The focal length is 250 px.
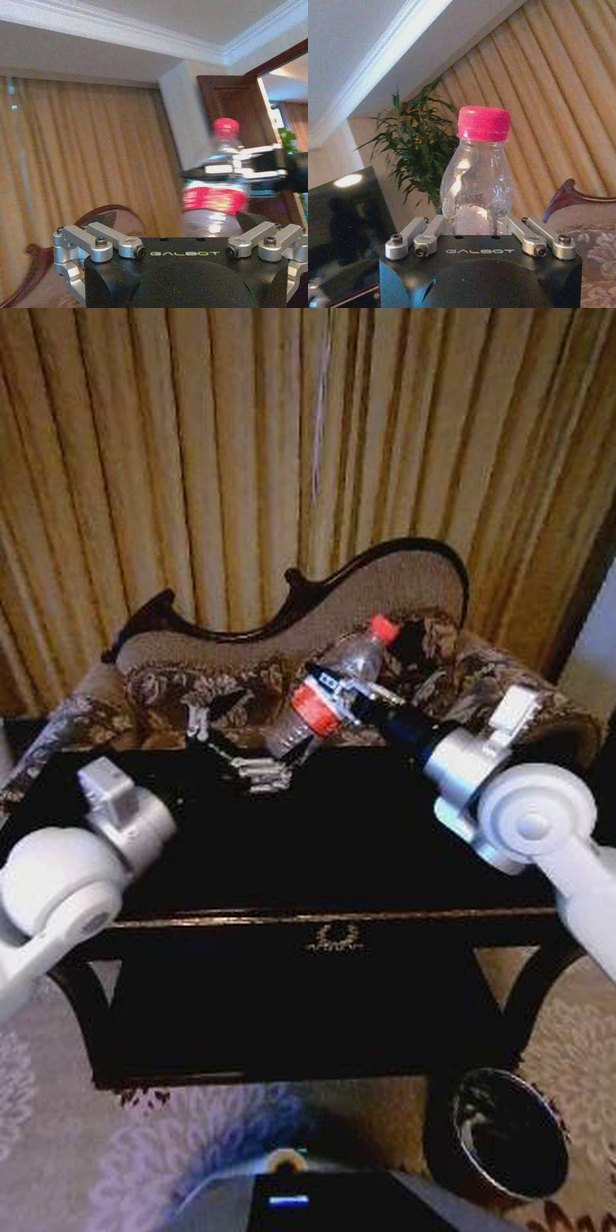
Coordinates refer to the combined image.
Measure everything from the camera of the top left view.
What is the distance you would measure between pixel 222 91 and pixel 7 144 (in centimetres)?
193.9

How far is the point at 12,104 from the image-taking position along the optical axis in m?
2.186

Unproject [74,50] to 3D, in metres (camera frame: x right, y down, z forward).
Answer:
(-0.610, -0.788, 1.961)

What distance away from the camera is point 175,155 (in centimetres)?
314.8

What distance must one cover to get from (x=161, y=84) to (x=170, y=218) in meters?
1.508

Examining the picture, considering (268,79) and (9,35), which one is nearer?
(9,35)

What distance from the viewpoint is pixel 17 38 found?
1685mm

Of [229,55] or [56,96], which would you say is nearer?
[56,96]

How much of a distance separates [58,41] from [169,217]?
2.042m

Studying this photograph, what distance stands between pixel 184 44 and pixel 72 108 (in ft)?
4.190

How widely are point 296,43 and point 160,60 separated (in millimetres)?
1295

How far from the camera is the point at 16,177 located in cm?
203.4

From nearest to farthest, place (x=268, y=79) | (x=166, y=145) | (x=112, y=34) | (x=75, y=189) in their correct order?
1. (x=112, y=34)
2. (x=75, y=189)
3. (x=268, y=79)
4. (x=166, y=145)

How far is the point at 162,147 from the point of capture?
121.62 inches

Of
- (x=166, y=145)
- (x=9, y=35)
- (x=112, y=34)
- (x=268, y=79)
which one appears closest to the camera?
(x=9, y=35)

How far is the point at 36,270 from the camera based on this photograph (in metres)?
1.507

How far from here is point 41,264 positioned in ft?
5.017

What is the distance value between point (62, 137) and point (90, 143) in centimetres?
27.3

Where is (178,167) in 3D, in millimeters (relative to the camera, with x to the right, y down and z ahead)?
(301, 160, 3053)

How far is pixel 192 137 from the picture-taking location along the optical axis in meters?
2.486

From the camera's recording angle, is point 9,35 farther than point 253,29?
No

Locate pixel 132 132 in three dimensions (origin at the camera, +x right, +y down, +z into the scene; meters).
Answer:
(-0.235, -0.252, 2.909)

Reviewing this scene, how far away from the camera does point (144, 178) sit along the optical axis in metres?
2.822
